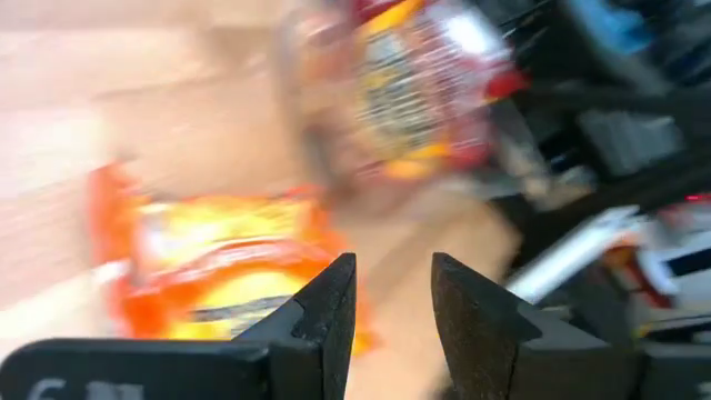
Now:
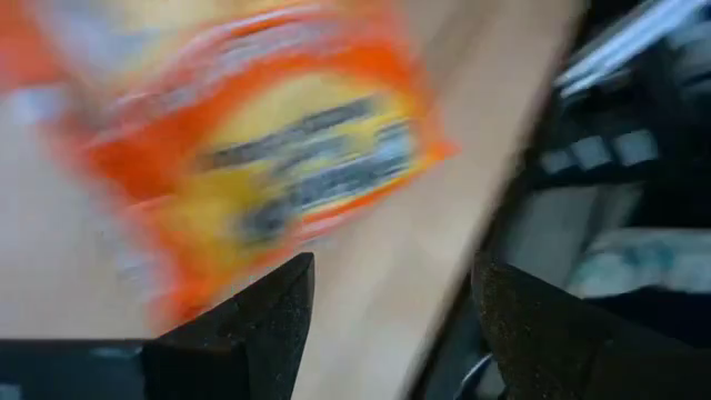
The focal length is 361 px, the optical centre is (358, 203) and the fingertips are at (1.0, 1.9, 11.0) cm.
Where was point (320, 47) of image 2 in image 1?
[281, 258]
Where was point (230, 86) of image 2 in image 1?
[219, 273]
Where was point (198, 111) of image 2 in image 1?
[196, 285]
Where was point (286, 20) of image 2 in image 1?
[264, 242]
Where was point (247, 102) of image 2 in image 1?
[228, 284]
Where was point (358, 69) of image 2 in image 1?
[303, 272]
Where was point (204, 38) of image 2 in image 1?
[215, 246]
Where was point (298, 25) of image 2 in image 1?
[271, 245]
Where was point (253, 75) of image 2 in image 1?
[235, 269]
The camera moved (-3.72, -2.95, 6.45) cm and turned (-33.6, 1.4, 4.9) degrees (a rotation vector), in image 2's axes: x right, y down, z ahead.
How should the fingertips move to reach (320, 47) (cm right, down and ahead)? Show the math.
Match in image 1: (281, 258)
Lens distortion: small
Without the rotation = (281, 258) rotated by (33.6, -1.4, -4.9) degrees = (260, 43)
Shift in x = 260 - 320 = -60 px
Pixels from centre = 260 - 358 = -98 px
Depth = (focal length · move right - pixels from centre · move ahead) / shift = (361 · (-3.72) - (-98) · 6.45) / (-60) = (-1342.92 - (-632.1)) / (-60) = -710.82 / (-60) = 11.8 cm
Right of the camera = (x - centre x) · depth / focal length = (320 - 358) · 11.8 / 361 = -1.2 cm
Down from the camera = (y - centre y) · depth / focal length = (47 - 203) · 11.8 / 361 = -5.1 cm
From the fingertips = (right, down, depth) - fingertips = (-1.2, -5.1, 11.8) - (1.0, 1.9, 11.0) = (-2.2, -7.0, 0.8) cm
Between the fingers? no
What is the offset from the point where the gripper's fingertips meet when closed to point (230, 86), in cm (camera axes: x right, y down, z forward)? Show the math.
Match in image 1: (219, 273)
Lens distortion: small
Without the rotation = (219, 273) rotated by (33.6, -1.4, -4.9) degrees = (198, 66)
Shift in x = 198 - 230 = -32 px
Pixels from centre = 198 - 358 = -160 px
Depth = (focal length · move right - pixels from centre · move ahead) / shift = (361 · (-3.72) - (-160) · 6.45) / (-32) = (-1342.92 - (-1032)) / (-32) = -310.92 / (-32) = 9.7 cm
Right of the camera = (x - centre x) · depth / focal length = (230 - 358) · 9.7 / 361 = -3.4 cm
Down from the camera = (y - centre y) · depth / focal length = (86 - 203) · 9.7 / 361 = -3.1 cm
From the fingertips = (right, down, depth) - fingertips = (-3.4, -3.1, 9.7) - (1.0, 1.9, 11.0) = (-4.4, -5.0, -1.3) cm
Between the fingers? no
